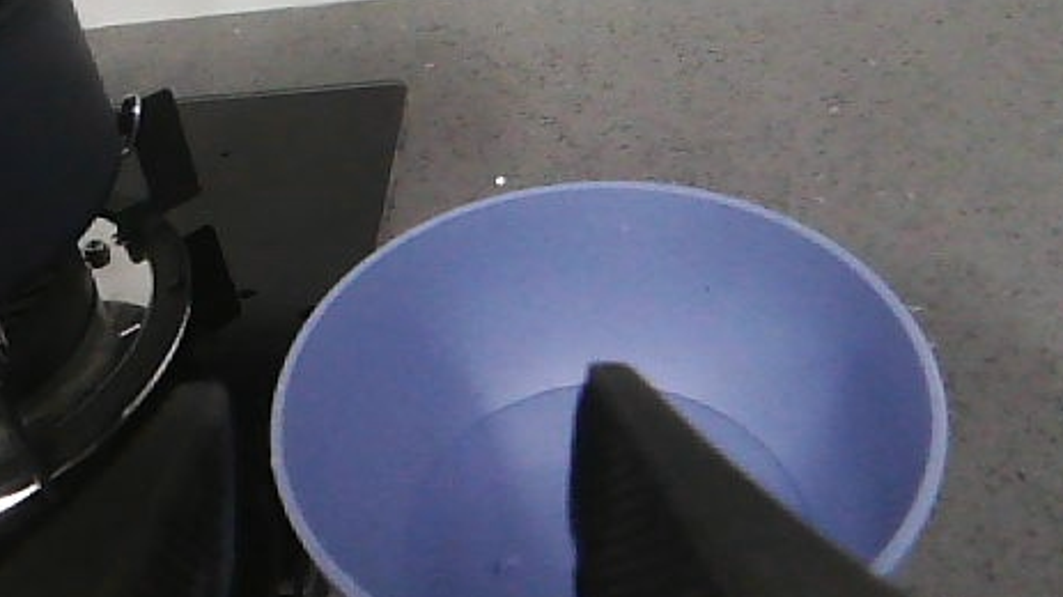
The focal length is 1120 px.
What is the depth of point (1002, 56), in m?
0.47
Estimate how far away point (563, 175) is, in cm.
45.5
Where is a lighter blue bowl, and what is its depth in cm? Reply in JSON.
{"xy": [425, 400], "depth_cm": 32.5}
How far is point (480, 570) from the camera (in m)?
0.30
